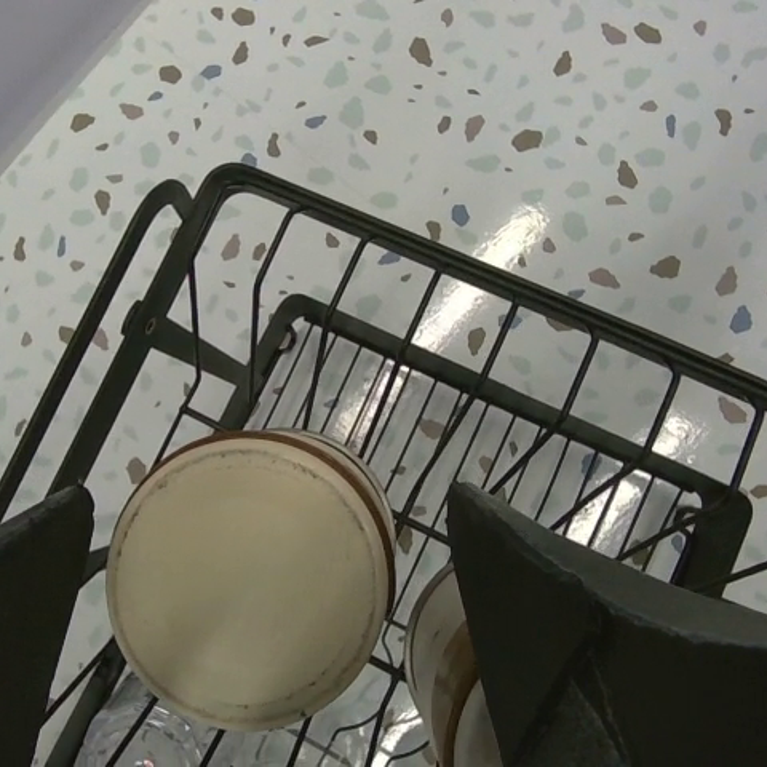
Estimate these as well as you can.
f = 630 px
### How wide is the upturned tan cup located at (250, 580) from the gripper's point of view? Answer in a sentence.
Width-wise, the upturned tan cup located at (250, 580) comes in at 2.6in.

